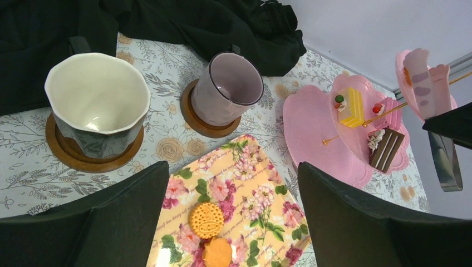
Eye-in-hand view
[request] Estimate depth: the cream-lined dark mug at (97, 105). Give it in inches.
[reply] Around 11 inches.
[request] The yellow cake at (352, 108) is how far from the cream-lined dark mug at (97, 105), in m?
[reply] Around 0.38 metres.
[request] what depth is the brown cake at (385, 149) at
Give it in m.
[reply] Around 0.39 metres.
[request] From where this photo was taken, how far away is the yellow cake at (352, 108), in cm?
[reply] Around 40 centimetres.
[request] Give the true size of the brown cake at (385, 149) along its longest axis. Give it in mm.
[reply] Around 68 millimetres.
